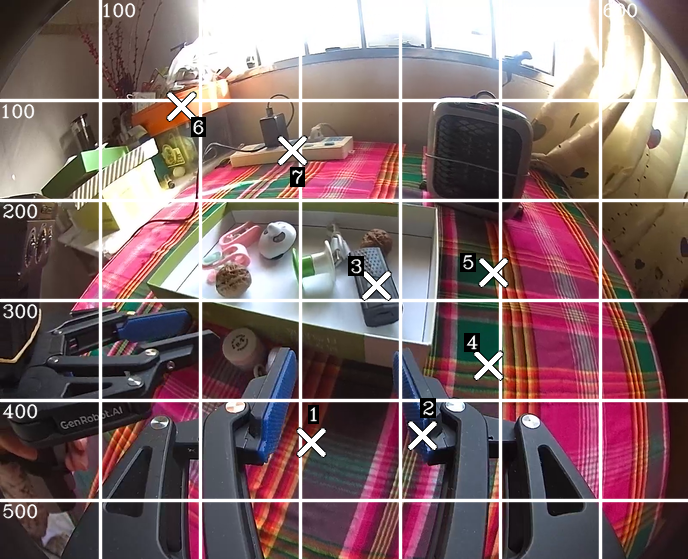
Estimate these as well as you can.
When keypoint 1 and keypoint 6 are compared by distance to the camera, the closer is keypoint 1.
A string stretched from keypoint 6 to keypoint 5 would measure 0.655 metres.
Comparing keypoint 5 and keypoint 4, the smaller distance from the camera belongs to keypoint 4.
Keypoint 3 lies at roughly 0.184 metres from the camera.
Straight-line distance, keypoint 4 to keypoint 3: 0.098 metres.
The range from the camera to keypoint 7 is 0.436 metres.
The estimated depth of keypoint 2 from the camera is 0.070 metres.
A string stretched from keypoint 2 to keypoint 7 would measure 0.488 metres.
